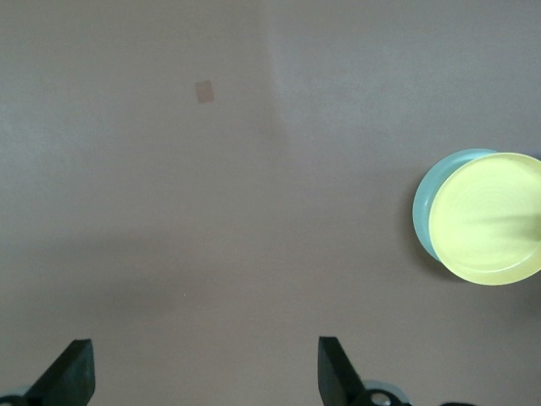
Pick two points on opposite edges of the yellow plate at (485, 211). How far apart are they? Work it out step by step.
True size ≈ 18.2 cm
Opposite edges: (484, 157), (484, 284)
Size in pixels = 284 - 157 = 127 px
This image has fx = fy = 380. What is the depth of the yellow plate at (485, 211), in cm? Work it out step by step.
Distance from the camera = focal length × true size / size in pixels = 380 × 18.2 / 127 = 54.5 cm
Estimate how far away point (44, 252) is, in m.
0.572
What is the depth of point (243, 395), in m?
0.593
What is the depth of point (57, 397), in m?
0.119
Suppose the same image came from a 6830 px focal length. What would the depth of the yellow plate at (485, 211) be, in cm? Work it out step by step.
Distance from the camera = focal length × true size / size in pixels = 6830 × 18.2 / 127 = 978.8 cm
